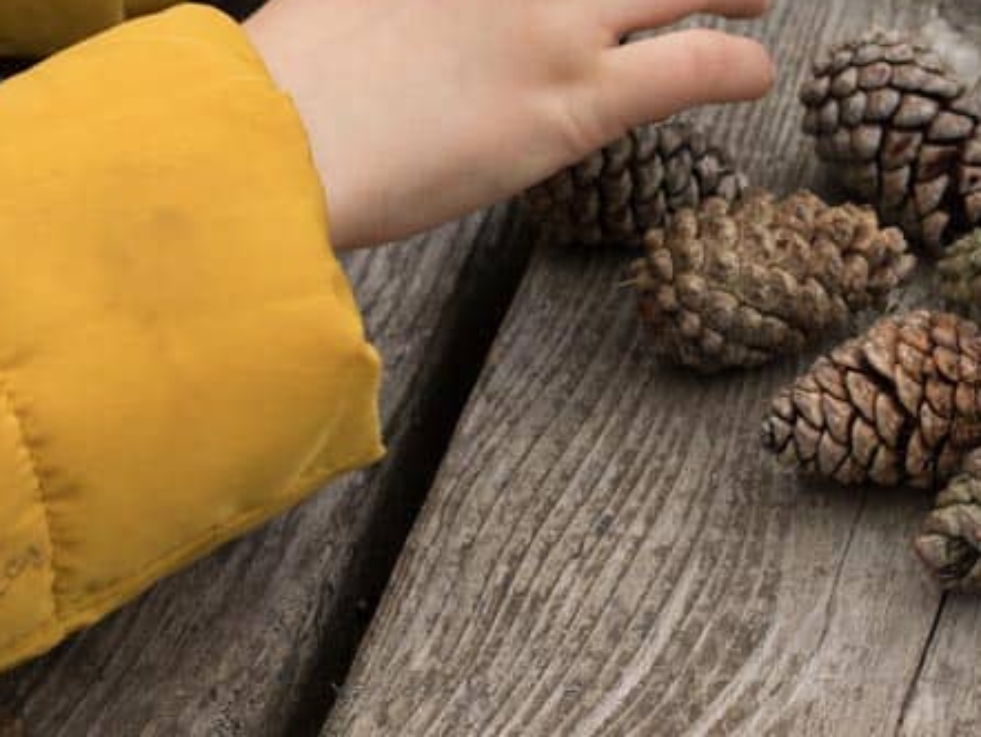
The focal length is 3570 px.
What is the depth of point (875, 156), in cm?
71.5
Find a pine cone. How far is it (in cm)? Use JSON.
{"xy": [762, 276], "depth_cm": 68.5}
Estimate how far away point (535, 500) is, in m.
0.674
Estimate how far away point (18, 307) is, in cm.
63.2
